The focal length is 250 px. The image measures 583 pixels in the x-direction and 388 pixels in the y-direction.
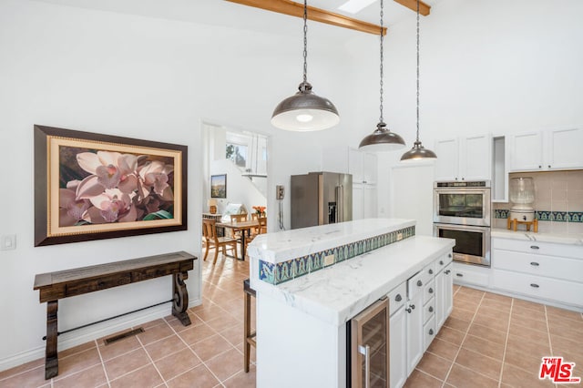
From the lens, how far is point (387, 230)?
2.55 metres

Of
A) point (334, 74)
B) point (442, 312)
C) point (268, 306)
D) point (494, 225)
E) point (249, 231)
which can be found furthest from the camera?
point (249, 231)

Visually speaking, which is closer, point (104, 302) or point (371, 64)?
point (104, 302)

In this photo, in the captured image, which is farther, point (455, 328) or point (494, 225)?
point (494, 225)

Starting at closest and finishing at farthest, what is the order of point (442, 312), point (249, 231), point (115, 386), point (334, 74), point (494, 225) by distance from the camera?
point (115, 386) < point (442, 312) < point (494, 225) < point (334, 74) < point (249, 231)

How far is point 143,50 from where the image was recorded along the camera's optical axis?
9.19 feet

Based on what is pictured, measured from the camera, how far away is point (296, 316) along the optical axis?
144 centimetres

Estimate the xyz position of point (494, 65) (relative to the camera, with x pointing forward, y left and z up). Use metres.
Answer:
(4.07, -3.24, 2.06)

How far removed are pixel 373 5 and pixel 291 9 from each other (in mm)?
1734

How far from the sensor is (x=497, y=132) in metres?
4.05

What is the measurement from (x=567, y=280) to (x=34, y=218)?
5.84 metres

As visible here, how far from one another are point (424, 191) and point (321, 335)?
445 centimetres

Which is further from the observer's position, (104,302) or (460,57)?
(460,57)

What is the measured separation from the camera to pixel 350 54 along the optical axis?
565 cm

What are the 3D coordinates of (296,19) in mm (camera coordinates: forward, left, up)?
(3727, -73, 2554)

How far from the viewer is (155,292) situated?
9.81 feet

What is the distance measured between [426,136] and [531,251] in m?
2.44

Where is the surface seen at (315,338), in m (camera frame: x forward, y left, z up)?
(1.33, -0.13, -0.76)

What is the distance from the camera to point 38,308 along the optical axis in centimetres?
231

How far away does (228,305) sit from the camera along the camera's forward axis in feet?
11.0

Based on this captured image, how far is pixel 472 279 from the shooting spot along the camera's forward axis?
153 inches

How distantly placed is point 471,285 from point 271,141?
3855mm

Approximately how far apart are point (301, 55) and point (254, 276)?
4070mm
